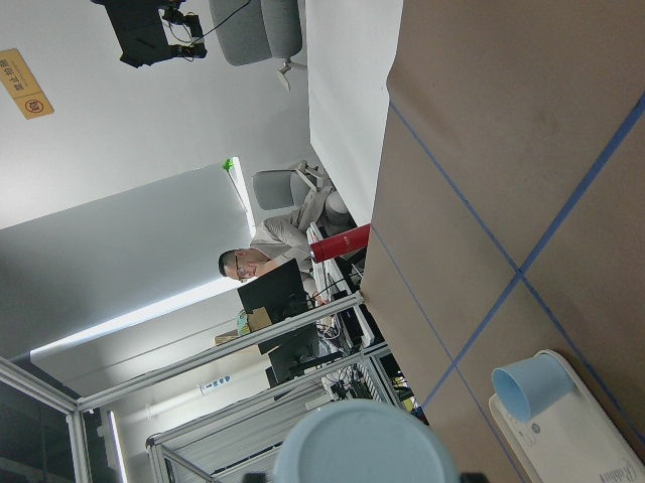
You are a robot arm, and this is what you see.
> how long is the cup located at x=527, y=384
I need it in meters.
Somewhere around 0.101 m.
